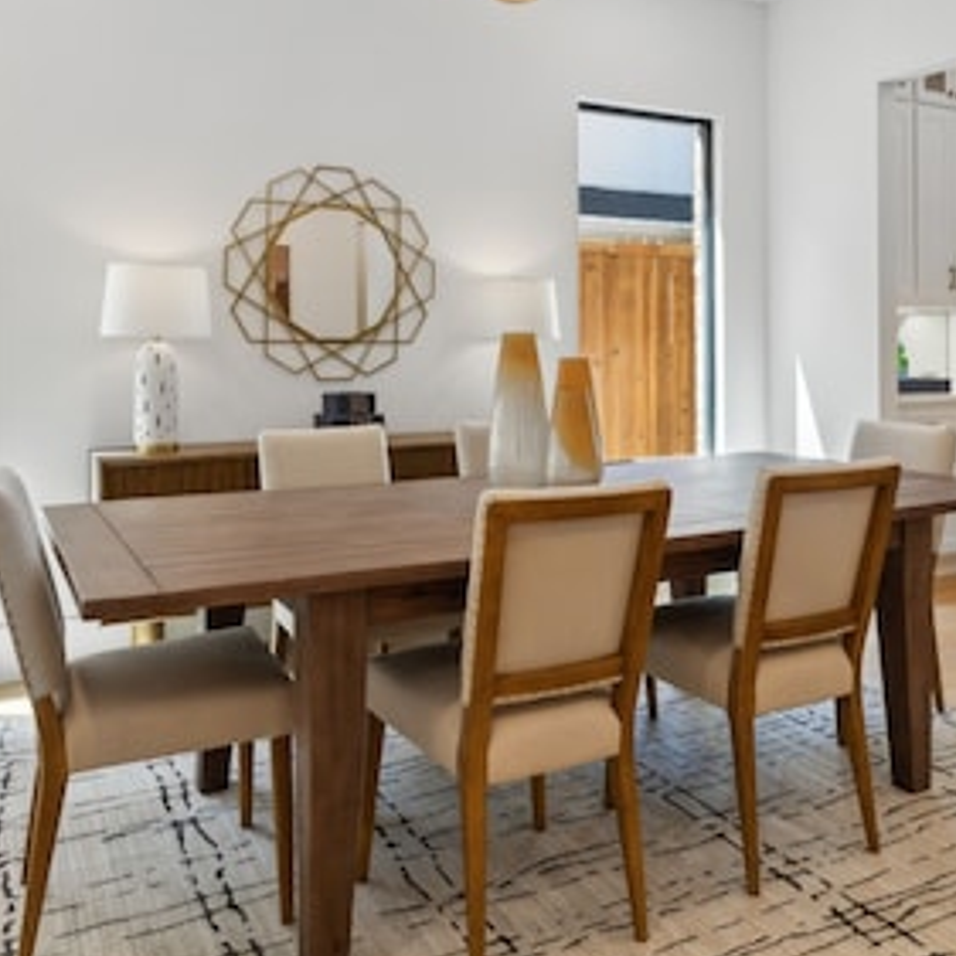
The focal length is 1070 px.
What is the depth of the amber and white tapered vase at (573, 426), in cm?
250.8
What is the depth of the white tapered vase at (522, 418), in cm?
252.1
